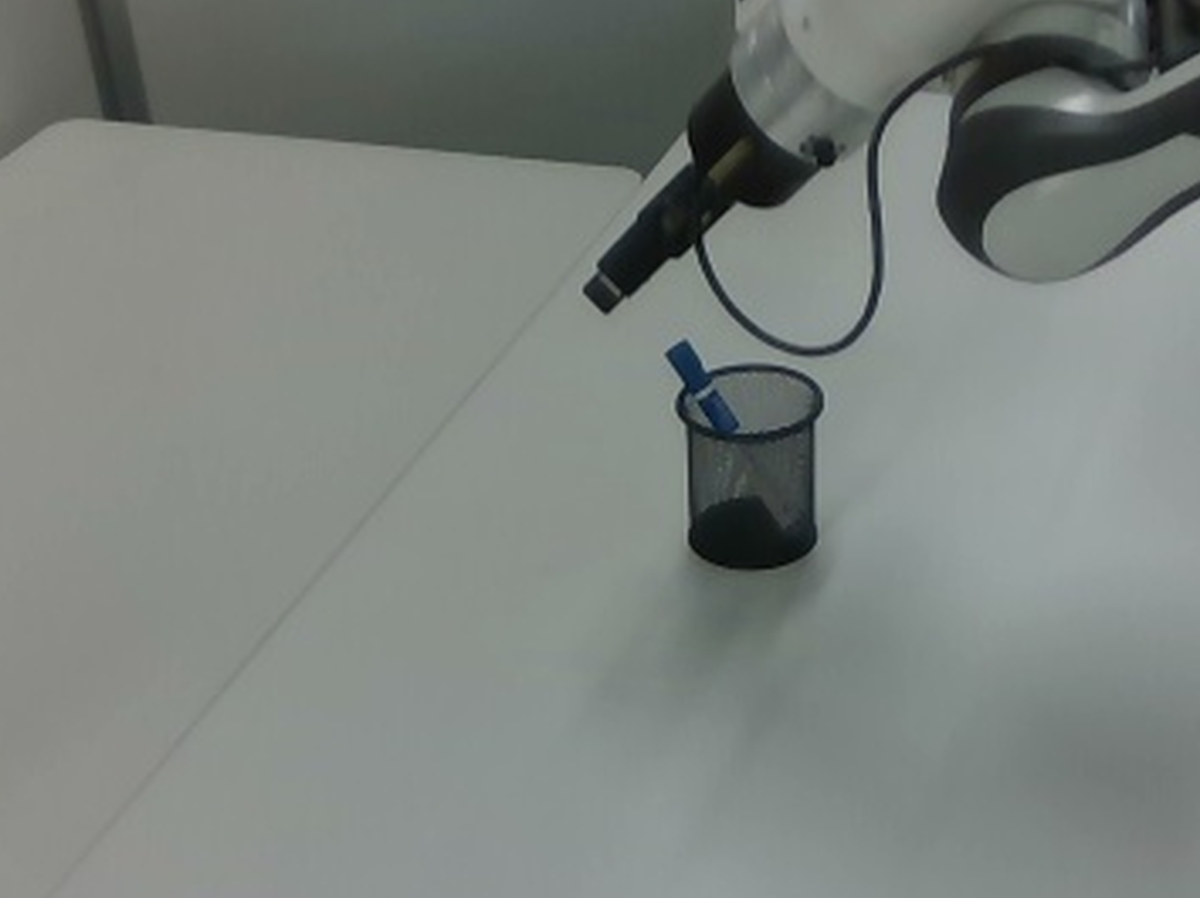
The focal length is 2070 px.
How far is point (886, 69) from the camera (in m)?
1.02
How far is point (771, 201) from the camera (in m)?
1.12
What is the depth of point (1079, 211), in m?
0.97
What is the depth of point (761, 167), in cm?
109.4
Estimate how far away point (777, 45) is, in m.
1.04
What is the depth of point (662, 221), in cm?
111.1
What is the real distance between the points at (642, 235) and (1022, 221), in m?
0.23
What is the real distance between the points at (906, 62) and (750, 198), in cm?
13.0
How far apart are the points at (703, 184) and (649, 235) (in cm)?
4.0
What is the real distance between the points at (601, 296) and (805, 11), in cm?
22.6
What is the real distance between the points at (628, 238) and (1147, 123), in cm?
29.9
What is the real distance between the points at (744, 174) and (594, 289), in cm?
12.7
